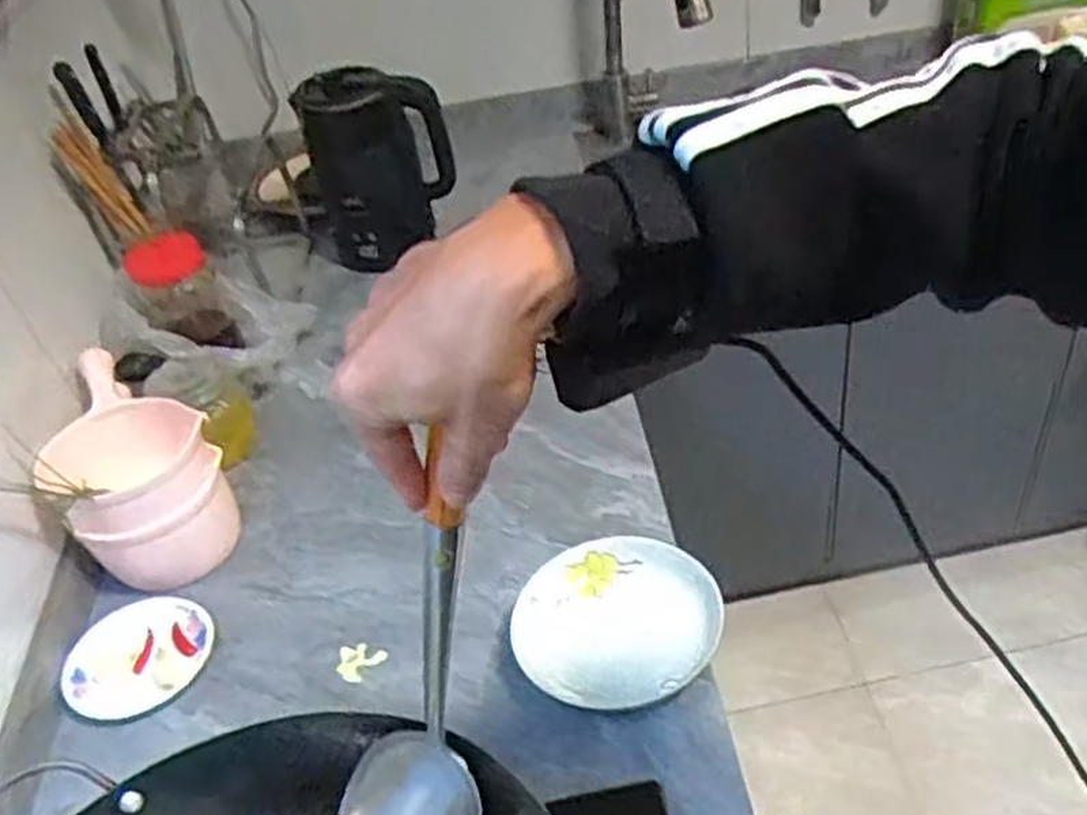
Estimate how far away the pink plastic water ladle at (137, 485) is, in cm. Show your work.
Edge pixels: (49, 439), (231, 556)
Actual size ≈ 21.7 cm
Size in pixels = √((231 - 49)² + (556 - 439)²) = 216 px
Focal length ≈ 940 px
Distance = focal length × actual size / size in pixels = 940 × 21.7 / 216 = 94.4 cm
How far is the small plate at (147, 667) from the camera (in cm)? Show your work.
Edge pixels: (69, 710), (208, 611)
Actual size ≈ 15.8 cm
Size in pixels = √((208 - 69)² + (710 - 611)²) = 171 px
Distance = focal length × actual size / size in pixels = 940 × 15.8 / 171 = 86.9 cm
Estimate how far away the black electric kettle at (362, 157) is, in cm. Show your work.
Edge pixels: (337, 68), (387, 271)
Actual size ≈ 28.1 cm
Size in pixels = √((387 - 337)² + (271 - 68)²) = 209 px
Distance = focal length × actual size / size in pixels = 940 × 28.1 / 209 = 126.4 cm
